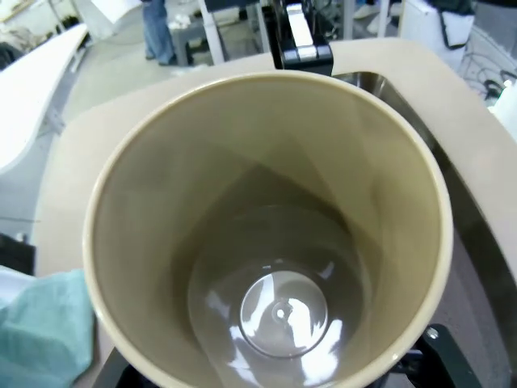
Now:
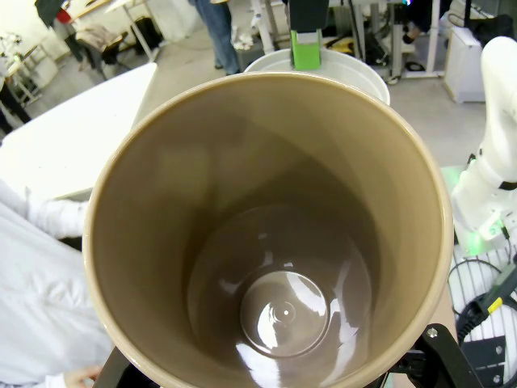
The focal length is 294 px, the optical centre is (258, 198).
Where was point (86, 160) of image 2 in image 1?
out of view
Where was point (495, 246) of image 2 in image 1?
out of view
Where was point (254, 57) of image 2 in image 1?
[192, 36]
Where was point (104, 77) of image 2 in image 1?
hidden
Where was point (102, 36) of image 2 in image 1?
[26, 38]
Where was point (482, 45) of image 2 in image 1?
[439, 11]
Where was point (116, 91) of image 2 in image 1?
[36, 60]
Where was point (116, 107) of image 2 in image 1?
[34, 74]
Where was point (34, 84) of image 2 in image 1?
out of view
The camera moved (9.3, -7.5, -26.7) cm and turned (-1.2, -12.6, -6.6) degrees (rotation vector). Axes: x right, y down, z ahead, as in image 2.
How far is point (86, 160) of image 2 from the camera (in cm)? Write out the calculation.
In image 1: out of view, so can't triangulate
Depth ~ 80.8 cm
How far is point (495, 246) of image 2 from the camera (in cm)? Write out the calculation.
In image 1: out of view, so can't triangulate
Depth ~ 50.3 cm
